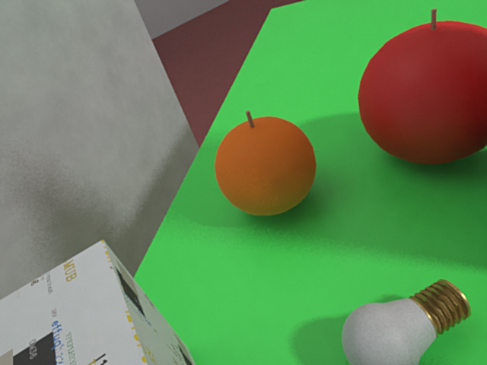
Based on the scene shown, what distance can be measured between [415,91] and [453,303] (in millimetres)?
101

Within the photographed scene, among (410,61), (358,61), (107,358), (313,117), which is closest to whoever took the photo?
(107,358)

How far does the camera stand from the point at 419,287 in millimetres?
168

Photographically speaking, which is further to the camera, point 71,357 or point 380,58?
point 380,58

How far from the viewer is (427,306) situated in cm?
13.8

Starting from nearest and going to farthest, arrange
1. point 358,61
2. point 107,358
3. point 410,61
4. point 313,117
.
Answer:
point 107,358
point 410,61
point 313,117
point 358,61

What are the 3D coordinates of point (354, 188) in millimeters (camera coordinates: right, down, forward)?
(69, 4, 229)

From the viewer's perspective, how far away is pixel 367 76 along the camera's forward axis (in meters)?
0.209

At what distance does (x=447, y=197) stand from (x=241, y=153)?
0.116 meters

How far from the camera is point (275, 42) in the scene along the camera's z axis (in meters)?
0.475

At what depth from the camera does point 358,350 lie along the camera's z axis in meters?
0.131

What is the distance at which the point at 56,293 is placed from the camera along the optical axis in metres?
0.114

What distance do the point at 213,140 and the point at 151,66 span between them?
0.436 m

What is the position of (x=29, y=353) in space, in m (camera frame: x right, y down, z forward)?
(-0.058, 0.047, 0.099)

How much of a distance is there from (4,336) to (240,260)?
12.4cm

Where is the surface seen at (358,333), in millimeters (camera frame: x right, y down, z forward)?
(42, 55, 133)

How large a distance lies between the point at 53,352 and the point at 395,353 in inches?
4.24

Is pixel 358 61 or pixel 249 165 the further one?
pixel 358 61

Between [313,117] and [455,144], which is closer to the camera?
[455,144]

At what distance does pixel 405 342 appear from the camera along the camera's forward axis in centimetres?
12.8

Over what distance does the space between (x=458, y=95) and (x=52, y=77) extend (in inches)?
18.66

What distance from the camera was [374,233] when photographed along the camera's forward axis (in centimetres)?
19.8

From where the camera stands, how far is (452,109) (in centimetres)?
17.8
